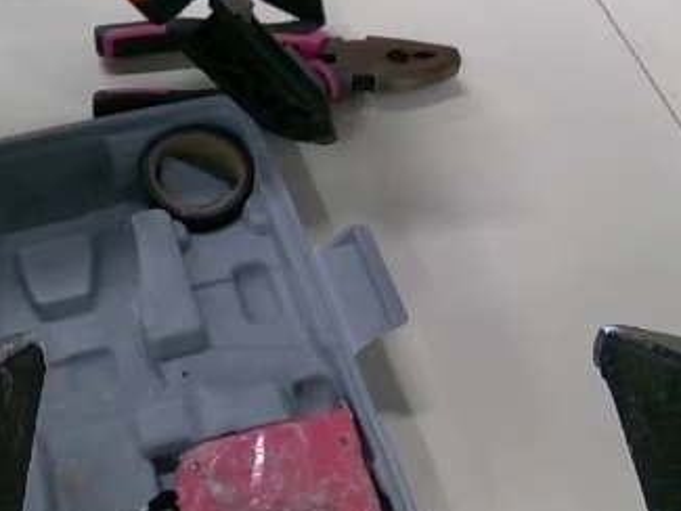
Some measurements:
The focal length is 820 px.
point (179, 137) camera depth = 314 mm.
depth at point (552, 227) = 334 mm.
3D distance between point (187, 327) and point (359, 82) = 140 mm.
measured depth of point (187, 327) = 272 mm.
